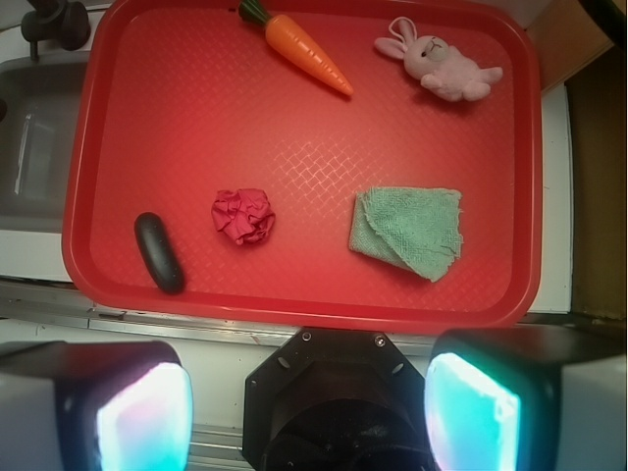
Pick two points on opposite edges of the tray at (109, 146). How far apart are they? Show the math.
Actual size ≈ 42.6 cm
Opposite edges: (72, 167), (540, 167)
Size in the image = 540 - 72 = 468 px
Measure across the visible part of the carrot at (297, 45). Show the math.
Actual size ≈ 2.8 cm
Opposite edges: (285, 58), (308, 35)
Size in the image = √((308 - 285)² + (58 - 35)²) = 33 px
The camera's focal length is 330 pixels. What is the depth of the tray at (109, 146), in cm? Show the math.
Depth = focal length × actual size / size in the image = 330 × 42.6 / 468 = 30.0 cm
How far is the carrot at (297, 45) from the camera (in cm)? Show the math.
Depth = focal length × actual size / size in the image = 330 × 2.8 / 33 = 28.0 cm
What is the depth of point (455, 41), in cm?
29.5
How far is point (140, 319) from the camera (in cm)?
29.5
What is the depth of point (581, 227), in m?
0.281
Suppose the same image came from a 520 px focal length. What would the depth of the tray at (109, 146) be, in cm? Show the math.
Depth = focal length × actual size / size in the image = 520 × 42.6 / 468 = 47.3 cm
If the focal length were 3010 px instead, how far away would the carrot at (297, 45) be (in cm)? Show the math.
Depth = focal length × actual size / size in the image = 3010 × 2.8 / 33 = 255.4 cm
